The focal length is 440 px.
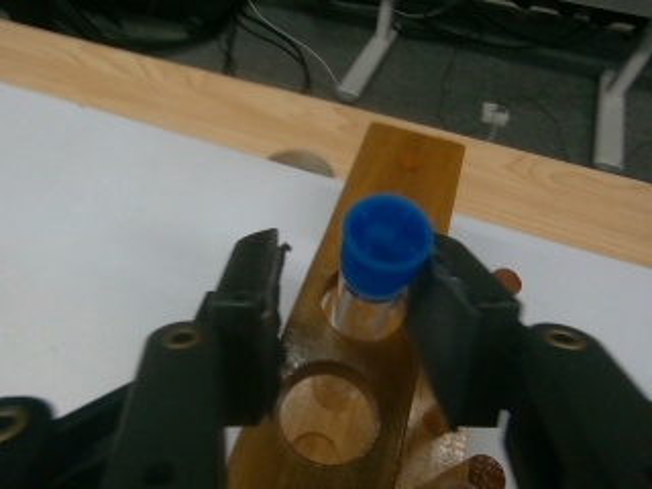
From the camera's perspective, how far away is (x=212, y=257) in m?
0.23

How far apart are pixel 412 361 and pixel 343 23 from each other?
1.78 meters

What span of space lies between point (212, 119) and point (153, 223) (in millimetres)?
121

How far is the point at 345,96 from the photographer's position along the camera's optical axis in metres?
1.36

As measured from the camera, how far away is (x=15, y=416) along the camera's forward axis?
0.06 meters

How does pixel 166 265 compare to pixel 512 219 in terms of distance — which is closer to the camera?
pixel 166 265

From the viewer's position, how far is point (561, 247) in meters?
0.25

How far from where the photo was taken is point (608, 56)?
1621 millimetres

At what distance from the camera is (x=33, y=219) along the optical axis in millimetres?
232

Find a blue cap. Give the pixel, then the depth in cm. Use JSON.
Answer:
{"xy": [388, 243], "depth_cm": 7.4}

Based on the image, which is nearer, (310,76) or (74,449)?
(74,449)

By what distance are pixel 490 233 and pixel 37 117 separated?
0.29m

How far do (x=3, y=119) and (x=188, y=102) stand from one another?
124mm

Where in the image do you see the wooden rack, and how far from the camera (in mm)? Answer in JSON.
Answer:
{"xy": [400, 174], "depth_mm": 148}

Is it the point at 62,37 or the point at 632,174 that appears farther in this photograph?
the point at 632,174

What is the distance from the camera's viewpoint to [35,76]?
0.34 metres

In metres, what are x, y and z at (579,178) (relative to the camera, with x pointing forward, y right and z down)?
(0.311, 0.173, -0.045)

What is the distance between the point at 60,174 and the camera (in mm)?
254

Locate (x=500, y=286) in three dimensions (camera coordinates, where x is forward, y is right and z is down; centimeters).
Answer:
(7.7, 2.9, 0.7)
